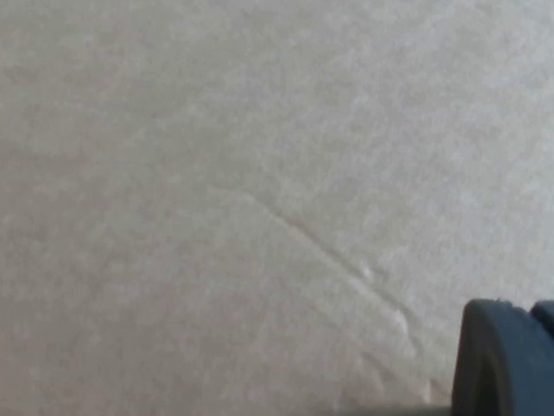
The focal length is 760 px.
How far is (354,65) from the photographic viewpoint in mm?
172

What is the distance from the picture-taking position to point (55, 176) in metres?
0.138

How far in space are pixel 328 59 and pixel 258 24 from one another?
18 millimetres

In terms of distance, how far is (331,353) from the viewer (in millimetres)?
125

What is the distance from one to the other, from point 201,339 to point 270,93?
6.1cm

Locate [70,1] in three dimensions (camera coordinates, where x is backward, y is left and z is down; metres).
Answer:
(-0.169, 0.046, -0.047)

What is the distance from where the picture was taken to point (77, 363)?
11.6 centimetres

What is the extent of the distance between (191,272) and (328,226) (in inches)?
1.10

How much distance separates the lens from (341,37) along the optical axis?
6.97 inches

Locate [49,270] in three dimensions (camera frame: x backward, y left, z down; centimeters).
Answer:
(-12.6, 3.8, 1.1)

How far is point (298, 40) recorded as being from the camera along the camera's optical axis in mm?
174

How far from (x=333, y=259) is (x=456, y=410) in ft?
0.107

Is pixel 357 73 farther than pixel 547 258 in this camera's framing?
Yes

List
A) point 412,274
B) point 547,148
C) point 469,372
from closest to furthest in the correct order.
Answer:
point 469,372
point 412,274
point 547,148

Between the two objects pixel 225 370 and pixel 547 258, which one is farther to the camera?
pixel 547 258

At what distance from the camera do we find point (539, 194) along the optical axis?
0.514 feet

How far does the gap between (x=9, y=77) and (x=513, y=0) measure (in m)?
0.125

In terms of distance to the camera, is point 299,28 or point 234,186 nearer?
point 234,186

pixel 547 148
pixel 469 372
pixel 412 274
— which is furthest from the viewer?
pixel 547 148

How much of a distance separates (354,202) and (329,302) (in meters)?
0.024

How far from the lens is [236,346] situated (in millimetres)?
123

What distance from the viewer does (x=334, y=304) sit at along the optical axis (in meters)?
0.132

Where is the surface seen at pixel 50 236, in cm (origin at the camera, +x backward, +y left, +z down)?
(-13.0, 3.9, 0.5)
